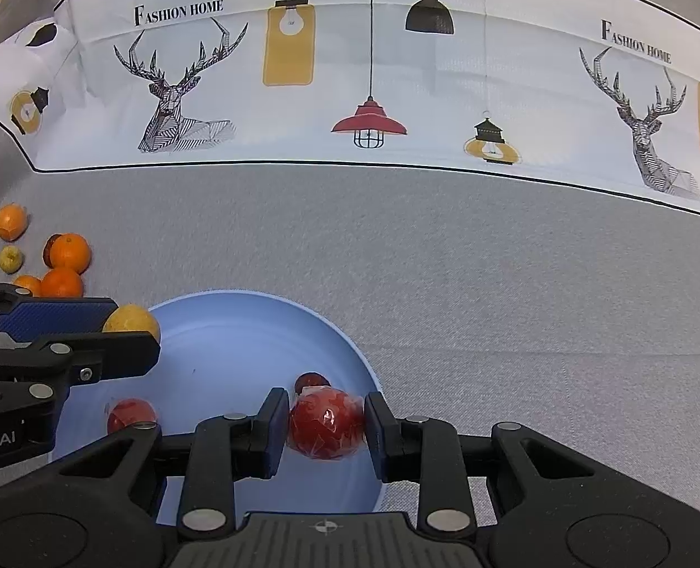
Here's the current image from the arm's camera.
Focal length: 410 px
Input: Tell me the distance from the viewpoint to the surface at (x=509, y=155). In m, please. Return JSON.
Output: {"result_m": 0.42}
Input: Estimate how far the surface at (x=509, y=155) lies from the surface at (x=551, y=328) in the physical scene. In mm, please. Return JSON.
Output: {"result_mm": 225}
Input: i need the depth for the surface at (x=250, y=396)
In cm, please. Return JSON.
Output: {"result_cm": 24}
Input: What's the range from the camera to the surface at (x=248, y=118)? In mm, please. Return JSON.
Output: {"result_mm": 451}
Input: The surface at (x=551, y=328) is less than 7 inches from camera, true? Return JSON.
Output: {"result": false}
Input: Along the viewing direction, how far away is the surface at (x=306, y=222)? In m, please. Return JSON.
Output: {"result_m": 0.35}
